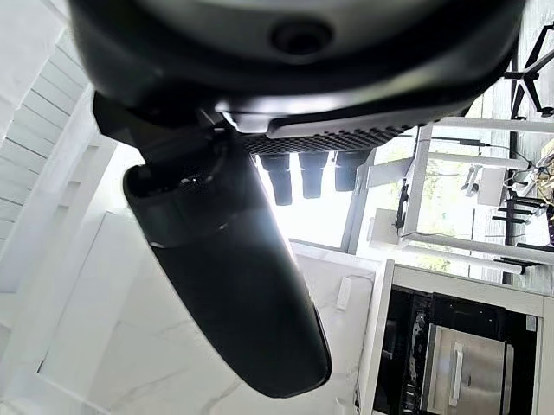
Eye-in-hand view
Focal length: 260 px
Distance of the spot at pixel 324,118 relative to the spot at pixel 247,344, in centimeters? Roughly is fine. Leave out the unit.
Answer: 7
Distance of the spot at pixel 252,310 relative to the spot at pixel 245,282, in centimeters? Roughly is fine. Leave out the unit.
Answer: 1
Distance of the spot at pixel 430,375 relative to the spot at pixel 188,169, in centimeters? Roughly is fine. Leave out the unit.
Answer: 110
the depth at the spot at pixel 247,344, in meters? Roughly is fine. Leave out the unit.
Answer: 0.08
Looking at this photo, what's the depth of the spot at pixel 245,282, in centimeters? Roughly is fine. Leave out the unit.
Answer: 7
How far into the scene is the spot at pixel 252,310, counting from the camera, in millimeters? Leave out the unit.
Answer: 76
